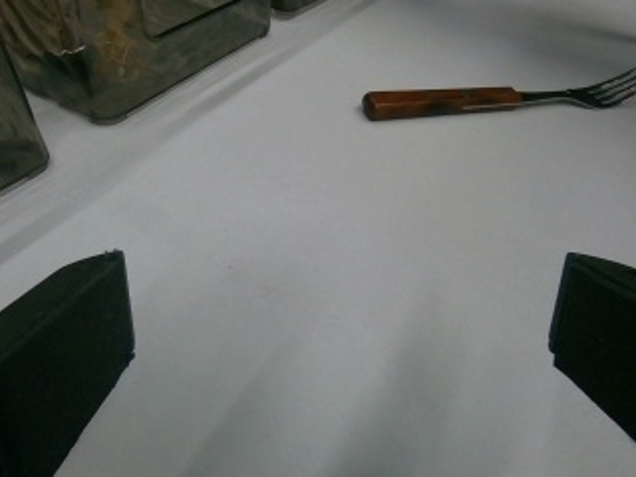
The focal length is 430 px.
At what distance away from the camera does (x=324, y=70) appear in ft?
0.89

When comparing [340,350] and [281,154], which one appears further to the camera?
[281,154]

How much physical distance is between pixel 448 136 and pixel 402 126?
0.03m

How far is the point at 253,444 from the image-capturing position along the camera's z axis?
0.400ft

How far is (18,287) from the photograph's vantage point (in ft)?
0.48

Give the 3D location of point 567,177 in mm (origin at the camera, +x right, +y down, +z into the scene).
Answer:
(128, -31, 226)

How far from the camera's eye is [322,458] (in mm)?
122

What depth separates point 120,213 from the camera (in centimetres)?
17.3

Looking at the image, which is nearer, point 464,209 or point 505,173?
point 464,209

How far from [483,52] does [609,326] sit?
0.29 m

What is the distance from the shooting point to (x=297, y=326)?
14.9 cm

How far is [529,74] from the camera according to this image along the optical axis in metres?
0.30

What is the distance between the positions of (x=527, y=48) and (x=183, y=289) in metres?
0.32

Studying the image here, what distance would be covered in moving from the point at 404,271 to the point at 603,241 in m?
0.10

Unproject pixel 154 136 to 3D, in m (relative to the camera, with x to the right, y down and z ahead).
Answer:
(-0.081, -0.050, 0.209)

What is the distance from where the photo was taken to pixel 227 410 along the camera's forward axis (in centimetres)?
12.7

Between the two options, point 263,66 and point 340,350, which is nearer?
point 340,350

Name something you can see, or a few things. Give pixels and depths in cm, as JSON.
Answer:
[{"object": "fork", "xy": [477, 98], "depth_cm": 25.2}]
